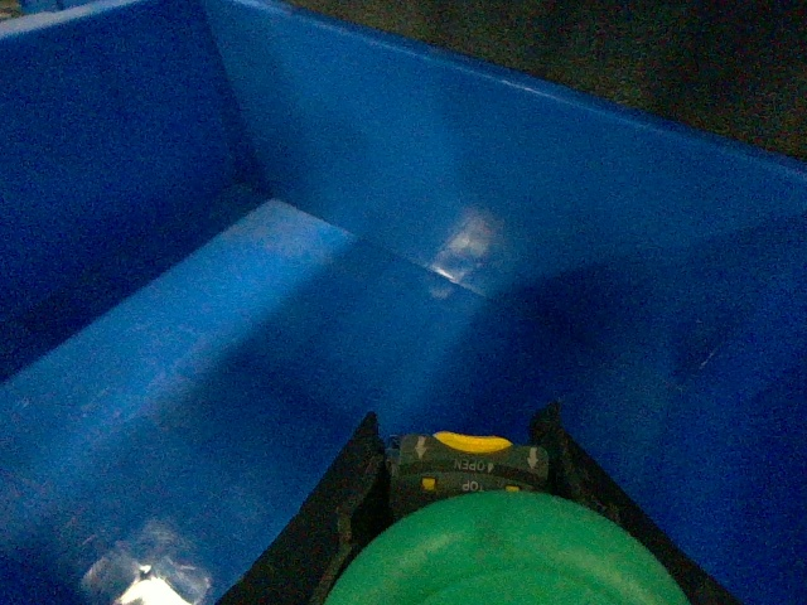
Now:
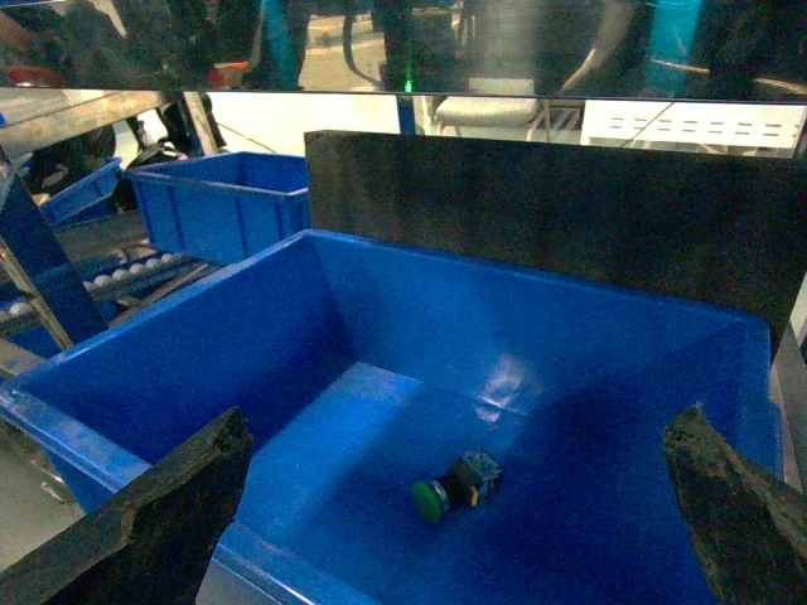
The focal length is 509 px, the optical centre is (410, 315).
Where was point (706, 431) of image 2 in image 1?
on the gripper
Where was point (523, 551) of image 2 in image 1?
hidden
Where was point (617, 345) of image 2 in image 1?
[641, 214]
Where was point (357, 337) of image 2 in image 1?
[269, 162]
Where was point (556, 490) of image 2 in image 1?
[515, 404]
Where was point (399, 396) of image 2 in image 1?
[318, 251]
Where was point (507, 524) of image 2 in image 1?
hidden
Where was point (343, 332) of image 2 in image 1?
[250, 152]
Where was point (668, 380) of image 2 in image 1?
[705, 273]
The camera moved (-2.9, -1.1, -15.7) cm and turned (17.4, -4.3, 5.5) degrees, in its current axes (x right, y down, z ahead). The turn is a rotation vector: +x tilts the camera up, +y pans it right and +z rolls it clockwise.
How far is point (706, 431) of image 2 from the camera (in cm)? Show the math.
In image 1: it moves with the camera, so can't triangulate
Estimated depth ~ 8.9 cm
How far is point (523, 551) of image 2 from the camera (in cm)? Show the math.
In image 1: hidden, so can't triangulate
Estimated depth ~ 40.2 cm
